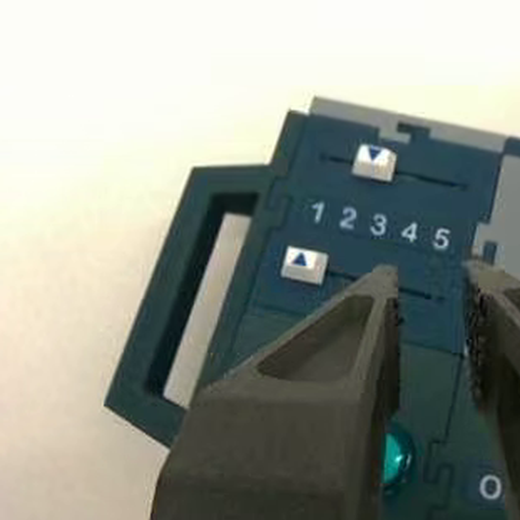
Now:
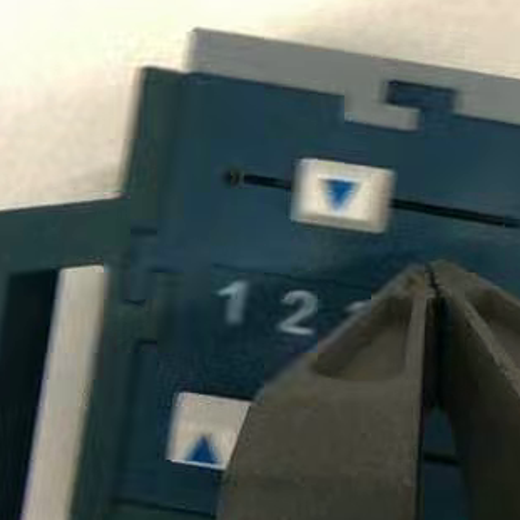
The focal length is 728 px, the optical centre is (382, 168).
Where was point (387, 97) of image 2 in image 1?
[397, 129]
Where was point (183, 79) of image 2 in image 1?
[307, 116]
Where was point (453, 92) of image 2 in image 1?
[429, 129]
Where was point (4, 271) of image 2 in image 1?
[210, 192]
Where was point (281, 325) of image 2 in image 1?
[341, 223]
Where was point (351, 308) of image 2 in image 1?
[374, 217]
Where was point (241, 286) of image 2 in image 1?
[322, 204]
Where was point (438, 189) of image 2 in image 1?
[418, 168]
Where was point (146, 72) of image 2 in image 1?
[289, 112]
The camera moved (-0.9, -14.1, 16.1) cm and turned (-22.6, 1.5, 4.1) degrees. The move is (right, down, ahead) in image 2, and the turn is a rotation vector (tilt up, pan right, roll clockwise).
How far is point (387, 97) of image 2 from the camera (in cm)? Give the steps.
In image 1: (397, 129)
Lens distortion: small
With the camera's turn undone = (397, 129) rotated by (22.6, -1.5, -4.1) degrees = (364, -182)
Disparity in y = -182 - 97 = -279 px
Pixels from centre = -182 - 168 = -350 px
Depth = (focal length * move down - pixels from centre * move ahead) / disparity = (728 * (-14.1) - (-350) * 16.1) / (-279) = (-10264.8 - (-5635)) / (-279) = -4629.8 / (-279) = 16.6 cm
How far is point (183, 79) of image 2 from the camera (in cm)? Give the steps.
In image 1: (307, 116)
Lens distortion: small
With the camera's turn undone = (307, 116) rotated by (22.6, -1.5, -4.1) degrees = (263, -191)
Disparity in y = -191 - 79 = -270 px
Pixels from centre = -191 - 168 = -359 px
Depth = (focal length * move down - pixels from centre * move ahead) / disparity = (728 * (-14.1) - (-359) * 16.1) / (-270) = (-10264.8 - (-5779.9)) / (-270) = -4484.9 / (-270) = 16.6 cm
